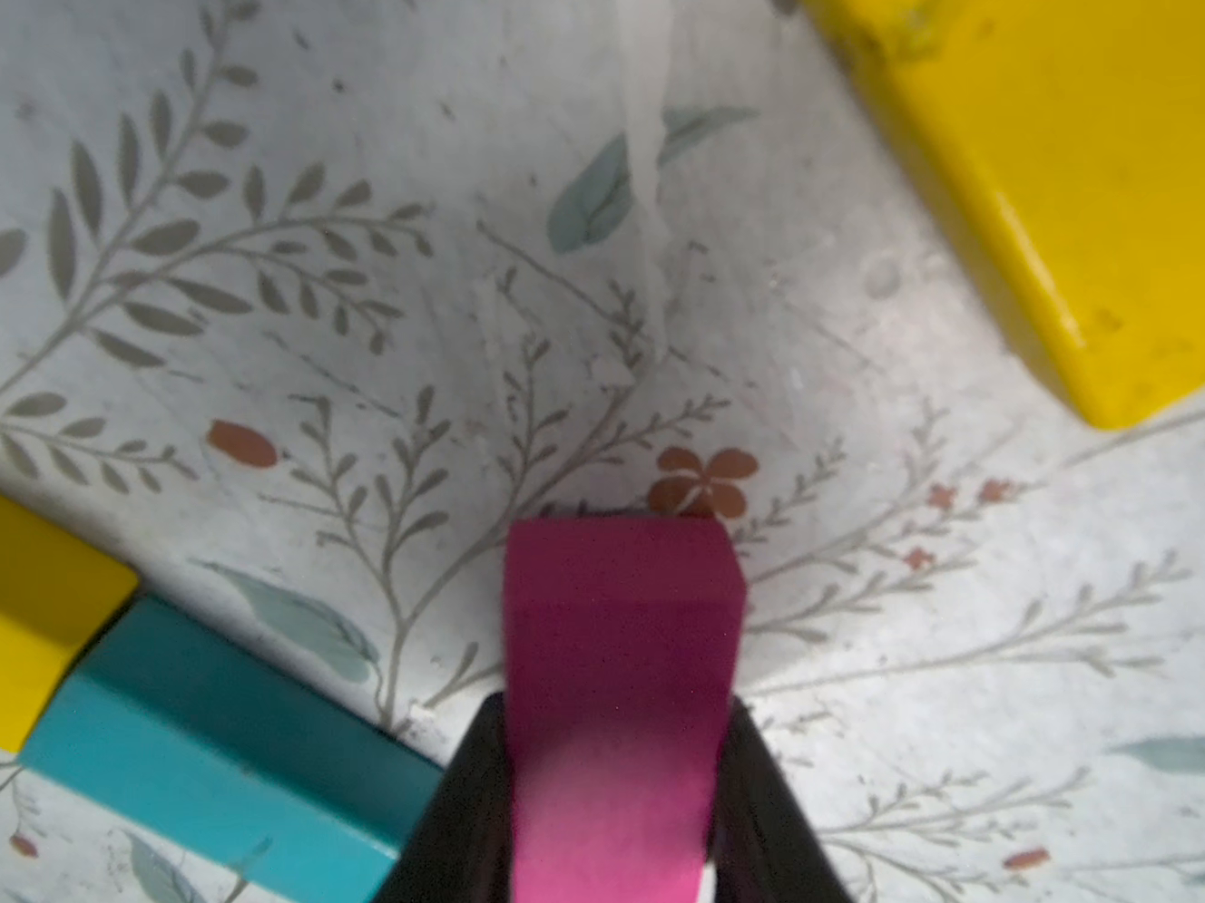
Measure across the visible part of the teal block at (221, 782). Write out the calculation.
Physical size ≈ 3.3 cm
Opposite edges: (184, 847), (284, 674)
Apparent size = √((284 − 184)² + (847 − 674)²) = 200 px
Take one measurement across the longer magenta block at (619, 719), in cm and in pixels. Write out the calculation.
Physical size ≈ 2.8 cm
Opposite edges: (505, 721), (727, 719)
Apparent size = √((727 − 505)² + (721 − 719)²) = 222 px
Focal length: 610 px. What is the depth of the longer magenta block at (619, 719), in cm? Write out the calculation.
Depth = focal length × physical size ÷ apparent size = 610 × 2.8 ÷ 222 = 7.7 cm
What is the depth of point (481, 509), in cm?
8.6
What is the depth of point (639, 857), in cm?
8.9
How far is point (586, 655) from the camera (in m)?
0.074
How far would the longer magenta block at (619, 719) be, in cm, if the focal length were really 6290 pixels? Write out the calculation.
Depth = focal length × physical size ÷ apparent size = 6290 × 2.8 ÷ 222 = 79.3 cm
